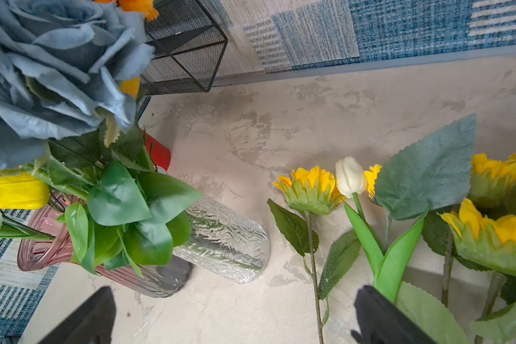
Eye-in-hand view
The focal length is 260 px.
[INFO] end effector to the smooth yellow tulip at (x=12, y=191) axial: 0.102 meters
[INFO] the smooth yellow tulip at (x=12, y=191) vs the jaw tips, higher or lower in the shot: higher
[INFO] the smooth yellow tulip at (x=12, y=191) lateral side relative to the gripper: left
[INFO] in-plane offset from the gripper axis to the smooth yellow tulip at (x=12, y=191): left 0.173 meters; down 0.022 meters
